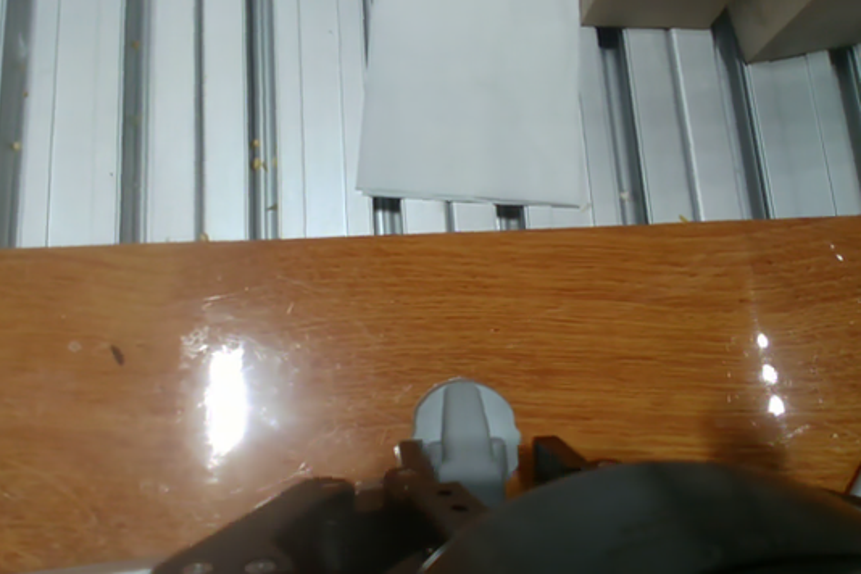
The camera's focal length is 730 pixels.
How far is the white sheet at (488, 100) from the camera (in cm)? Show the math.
Physical size ≈ 8.1 cm
Opposite edges: (365, 100), (578, 100)
Apparent size = 578 − 365 = 213 px
Depth = focal length × physical size / apparent size = 730 × 8.1 / 213 = 27.8 cm
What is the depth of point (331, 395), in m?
0.25
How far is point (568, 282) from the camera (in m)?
0.26
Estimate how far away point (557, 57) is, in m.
0.28
